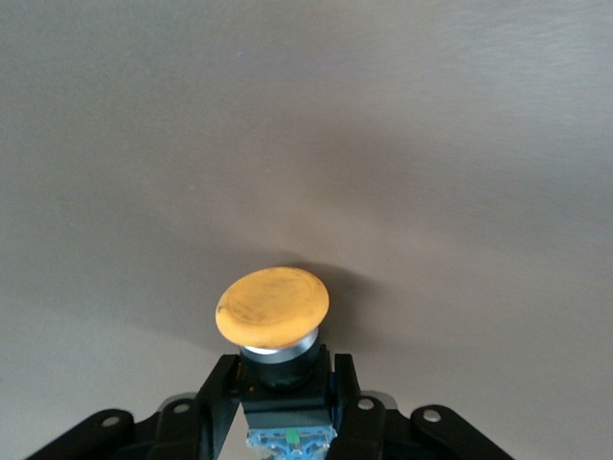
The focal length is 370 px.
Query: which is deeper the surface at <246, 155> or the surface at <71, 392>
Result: surface at <71, 392>
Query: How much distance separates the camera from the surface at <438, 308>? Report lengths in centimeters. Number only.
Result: 15.0
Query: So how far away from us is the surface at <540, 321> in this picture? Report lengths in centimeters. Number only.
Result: 14.7
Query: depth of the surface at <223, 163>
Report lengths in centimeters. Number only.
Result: 13.2
